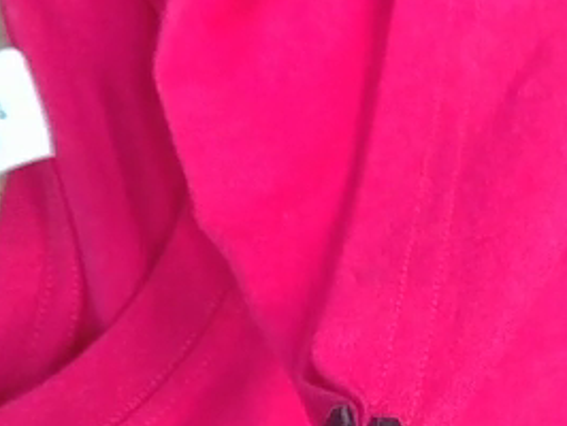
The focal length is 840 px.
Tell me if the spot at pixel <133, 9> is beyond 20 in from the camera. No.
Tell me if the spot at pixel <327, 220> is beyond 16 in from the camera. No.
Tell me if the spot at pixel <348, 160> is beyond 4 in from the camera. Yes.
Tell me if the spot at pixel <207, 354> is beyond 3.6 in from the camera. Yes.
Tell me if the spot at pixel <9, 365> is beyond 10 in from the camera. No.
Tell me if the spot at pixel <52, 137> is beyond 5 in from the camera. Yes.
